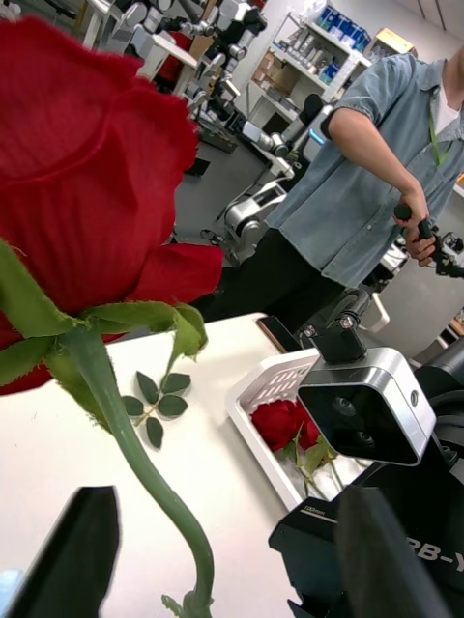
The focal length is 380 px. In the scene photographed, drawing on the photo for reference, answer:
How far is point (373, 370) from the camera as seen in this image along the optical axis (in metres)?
0.14

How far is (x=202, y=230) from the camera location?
9.878 feet

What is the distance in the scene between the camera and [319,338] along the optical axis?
155 mm

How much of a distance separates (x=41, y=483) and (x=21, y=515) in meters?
0.04

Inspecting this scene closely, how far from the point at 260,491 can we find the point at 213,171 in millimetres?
4320

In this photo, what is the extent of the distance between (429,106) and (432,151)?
0.366 feet

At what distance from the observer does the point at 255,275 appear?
124.7 centimetres

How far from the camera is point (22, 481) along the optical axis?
1.304ft

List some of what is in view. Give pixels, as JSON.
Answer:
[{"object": "red flower", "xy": [87, 174]}]

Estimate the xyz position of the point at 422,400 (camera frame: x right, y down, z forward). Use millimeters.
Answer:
(74, 35, 145)

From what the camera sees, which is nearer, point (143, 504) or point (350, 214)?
point (143, 504)

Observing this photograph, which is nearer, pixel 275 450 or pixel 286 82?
pixel 275 450

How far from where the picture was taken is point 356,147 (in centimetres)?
93.2

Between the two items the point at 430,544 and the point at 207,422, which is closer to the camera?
the point at 430,544

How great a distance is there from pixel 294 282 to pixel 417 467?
3.453 ft

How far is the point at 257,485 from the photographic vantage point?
56.9cm

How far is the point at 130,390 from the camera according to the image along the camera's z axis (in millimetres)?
560

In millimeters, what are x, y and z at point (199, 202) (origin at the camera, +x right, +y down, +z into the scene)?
(-281, -994, 3519)
